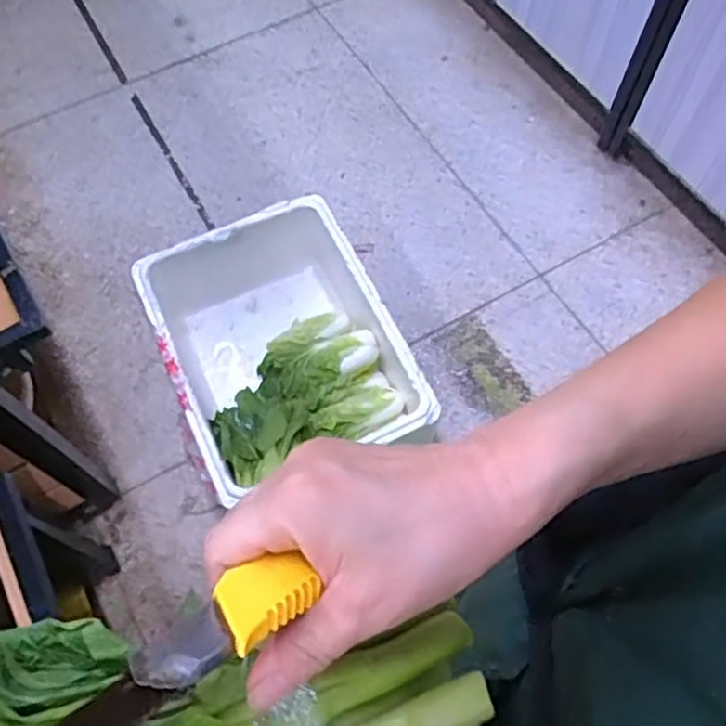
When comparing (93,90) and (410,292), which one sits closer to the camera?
(410,292)

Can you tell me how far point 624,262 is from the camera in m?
1.761

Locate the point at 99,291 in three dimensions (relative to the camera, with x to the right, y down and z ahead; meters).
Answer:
(-0.645, -0.174, 1.685)

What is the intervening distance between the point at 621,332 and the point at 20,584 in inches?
53.33

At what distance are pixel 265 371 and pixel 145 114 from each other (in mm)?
944

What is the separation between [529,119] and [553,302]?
2.086 ft

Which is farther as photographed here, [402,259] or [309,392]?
[402,259]

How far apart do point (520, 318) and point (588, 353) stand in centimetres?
18.2

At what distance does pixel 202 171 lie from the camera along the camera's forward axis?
1855mm

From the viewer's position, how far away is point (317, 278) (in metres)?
1.642

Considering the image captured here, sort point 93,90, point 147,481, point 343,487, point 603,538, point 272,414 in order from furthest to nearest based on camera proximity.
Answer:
point 93,90
point 147,481
point 272,414
point 603,538
point 343,487

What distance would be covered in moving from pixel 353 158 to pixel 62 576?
1.244 metres

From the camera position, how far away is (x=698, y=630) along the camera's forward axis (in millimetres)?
266

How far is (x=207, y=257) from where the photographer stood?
1.503 metres

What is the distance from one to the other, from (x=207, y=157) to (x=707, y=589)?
181.5 centimetres

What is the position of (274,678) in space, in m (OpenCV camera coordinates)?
(-0.030, 0.106, 0.231)

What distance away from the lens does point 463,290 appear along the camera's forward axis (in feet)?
5.625

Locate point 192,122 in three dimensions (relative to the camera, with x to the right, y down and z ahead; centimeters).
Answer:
(-47.5, -67.2, 191.8)

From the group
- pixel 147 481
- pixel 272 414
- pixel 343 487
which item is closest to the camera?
pixel 343 487

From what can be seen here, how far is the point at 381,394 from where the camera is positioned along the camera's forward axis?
54.40 inches

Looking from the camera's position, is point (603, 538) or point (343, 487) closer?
point (343, 487)

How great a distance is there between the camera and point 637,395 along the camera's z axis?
25.8cm

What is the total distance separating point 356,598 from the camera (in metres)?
0.227
